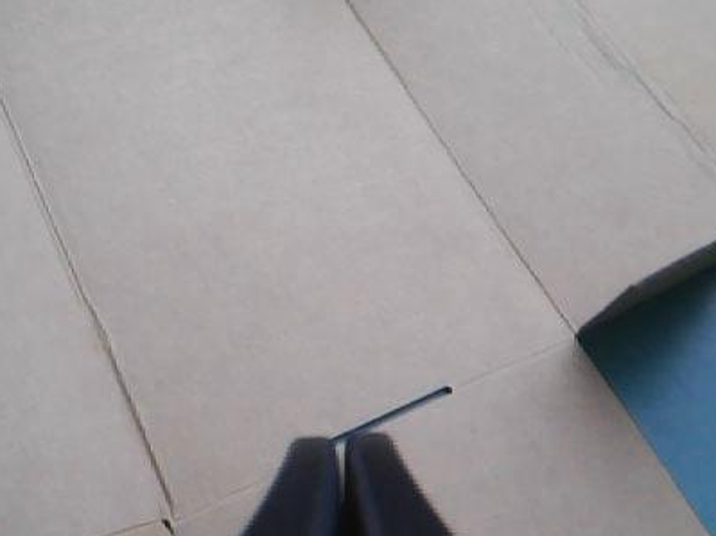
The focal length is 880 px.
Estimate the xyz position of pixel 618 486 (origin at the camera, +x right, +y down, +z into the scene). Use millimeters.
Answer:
(98, 83, 341)

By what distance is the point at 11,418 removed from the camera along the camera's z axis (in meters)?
0.318

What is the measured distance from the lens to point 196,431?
1.070 feet

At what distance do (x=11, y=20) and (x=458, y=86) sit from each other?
205mm

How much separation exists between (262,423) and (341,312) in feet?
0.184

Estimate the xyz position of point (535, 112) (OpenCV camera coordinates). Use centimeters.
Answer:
(8.3, -7.3, 41.9)

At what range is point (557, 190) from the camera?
40.0 cm

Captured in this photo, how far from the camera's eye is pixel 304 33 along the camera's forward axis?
420mm

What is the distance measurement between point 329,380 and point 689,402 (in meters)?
0.146

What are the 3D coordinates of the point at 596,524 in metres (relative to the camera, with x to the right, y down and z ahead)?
(0.088, 0.095, 0.333)

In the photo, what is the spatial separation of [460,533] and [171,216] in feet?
0.555

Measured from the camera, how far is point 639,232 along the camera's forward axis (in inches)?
15.60

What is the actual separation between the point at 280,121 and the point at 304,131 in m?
0.012

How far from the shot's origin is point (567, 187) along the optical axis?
402 millimetres

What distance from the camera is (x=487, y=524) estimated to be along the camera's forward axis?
32.7cm

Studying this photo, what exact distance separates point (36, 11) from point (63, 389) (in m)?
0.181

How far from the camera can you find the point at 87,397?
0.326 meters

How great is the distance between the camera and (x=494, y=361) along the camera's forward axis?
14.08 inches
